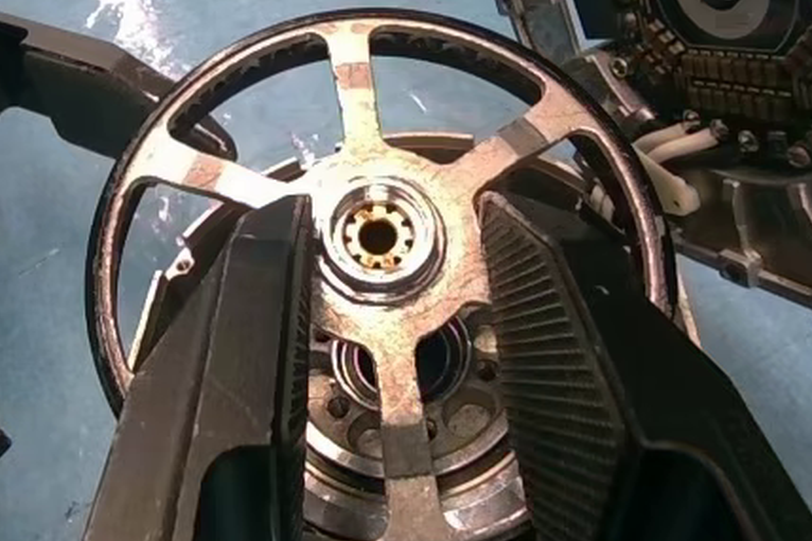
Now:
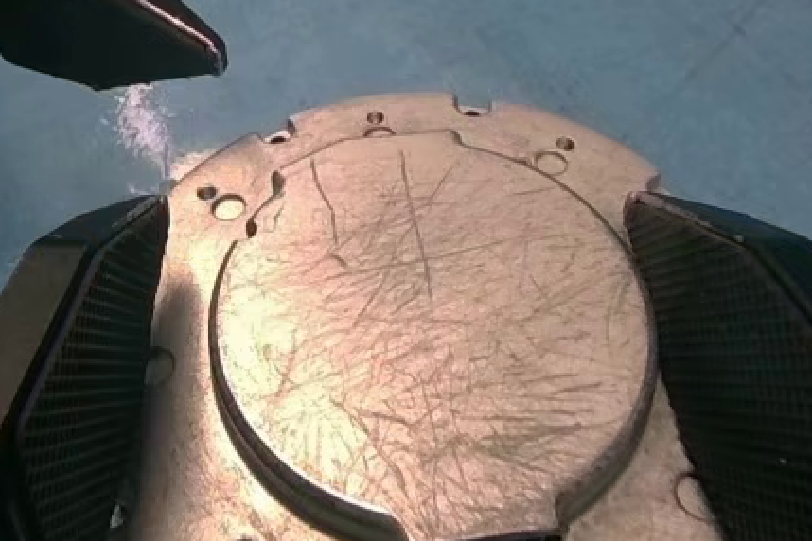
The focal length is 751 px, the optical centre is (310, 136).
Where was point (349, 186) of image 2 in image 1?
hidden
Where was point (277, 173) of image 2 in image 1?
moved
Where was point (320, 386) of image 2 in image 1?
hidden
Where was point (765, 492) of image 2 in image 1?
on the gripper
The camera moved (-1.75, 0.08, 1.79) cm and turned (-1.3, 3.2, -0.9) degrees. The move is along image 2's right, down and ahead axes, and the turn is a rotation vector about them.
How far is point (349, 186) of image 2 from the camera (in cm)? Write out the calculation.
In image 1: hidden, so can't triangulate
Estimated depth ≈ 10.9 cm
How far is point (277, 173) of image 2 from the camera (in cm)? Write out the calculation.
In image 1: it moved, so can't triangulate
Estimated depth ≈ 11.4 cm
